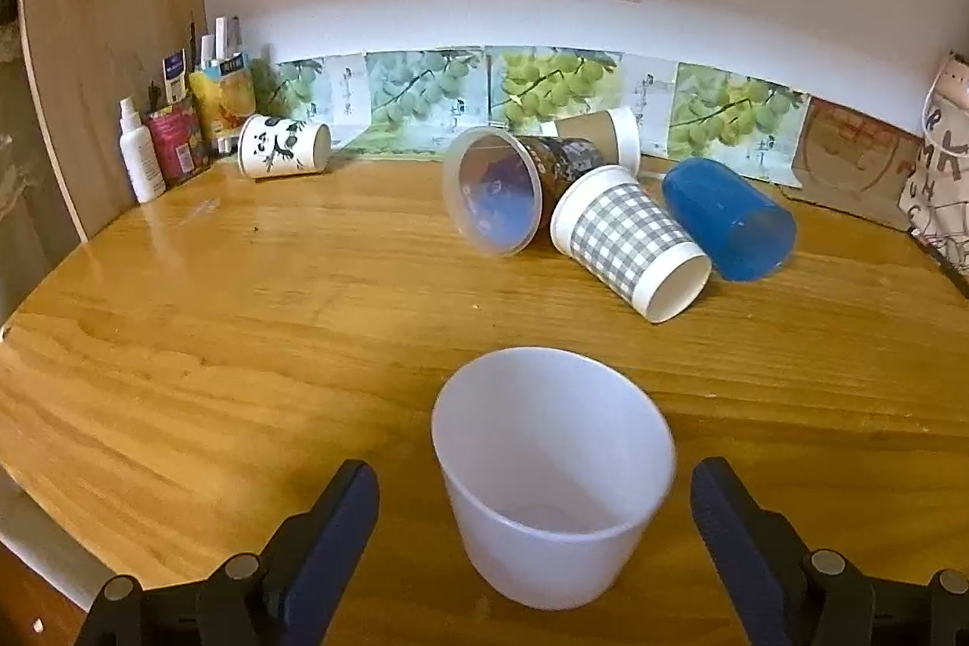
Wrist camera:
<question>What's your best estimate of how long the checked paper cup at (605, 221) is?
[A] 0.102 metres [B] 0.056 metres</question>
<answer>A</answer>
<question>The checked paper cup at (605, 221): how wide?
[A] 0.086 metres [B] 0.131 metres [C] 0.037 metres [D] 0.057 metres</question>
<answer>D</answer>
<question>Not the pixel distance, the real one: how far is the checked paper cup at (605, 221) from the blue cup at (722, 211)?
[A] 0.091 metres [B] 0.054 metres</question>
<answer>A</answer>
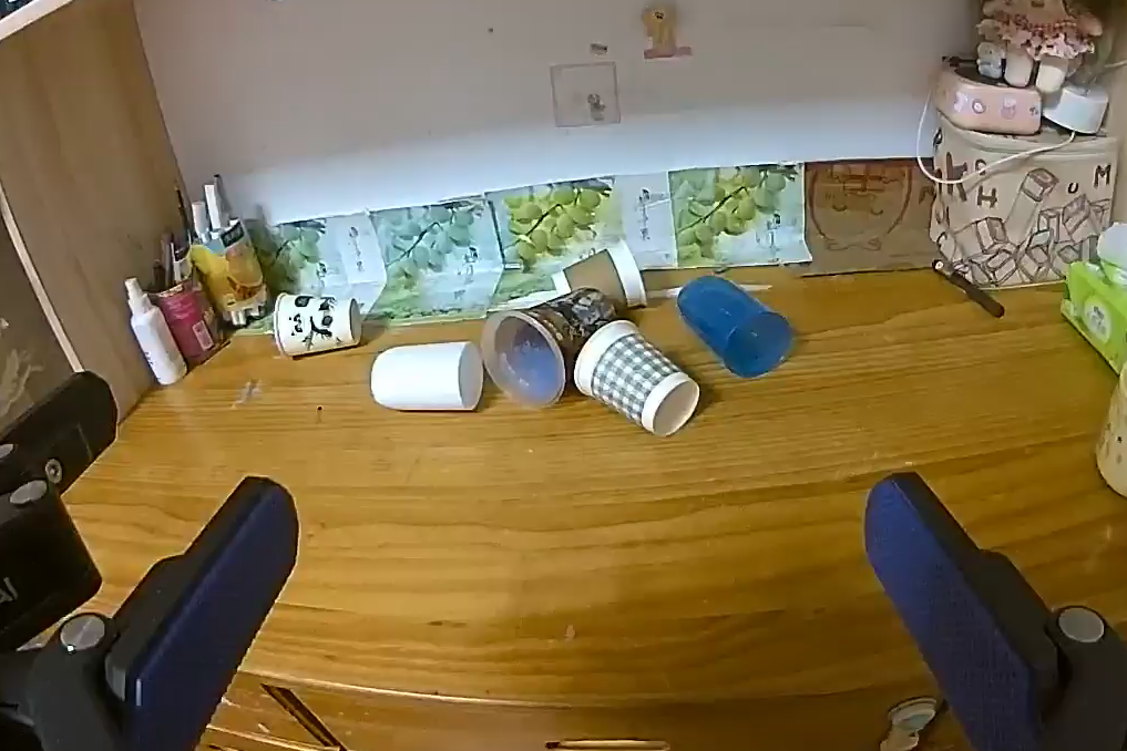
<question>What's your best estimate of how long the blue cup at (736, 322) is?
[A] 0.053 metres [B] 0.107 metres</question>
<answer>B</answer>
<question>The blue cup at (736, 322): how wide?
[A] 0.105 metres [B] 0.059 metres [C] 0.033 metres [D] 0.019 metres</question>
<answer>B</answer>
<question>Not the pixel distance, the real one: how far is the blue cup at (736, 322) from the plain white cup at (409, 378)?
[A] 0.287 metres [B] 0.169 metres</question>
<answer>A</answer>
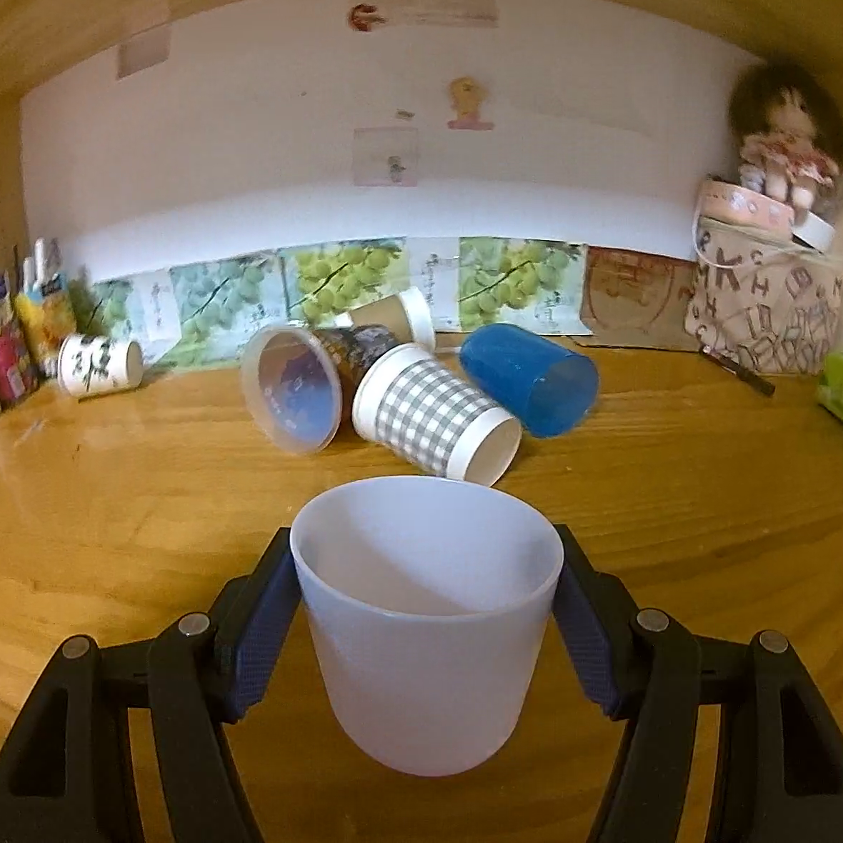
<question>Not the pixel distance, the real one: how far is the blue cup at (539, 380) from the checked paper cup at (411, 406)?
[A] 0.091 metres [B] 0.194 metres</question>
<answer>A</answer>
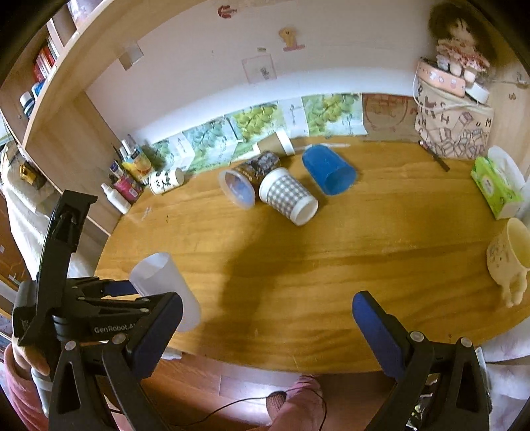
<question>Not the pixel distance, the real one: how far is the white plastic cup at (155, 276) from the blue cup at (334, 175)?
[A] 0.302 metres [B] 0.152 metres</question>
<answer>A</answer>
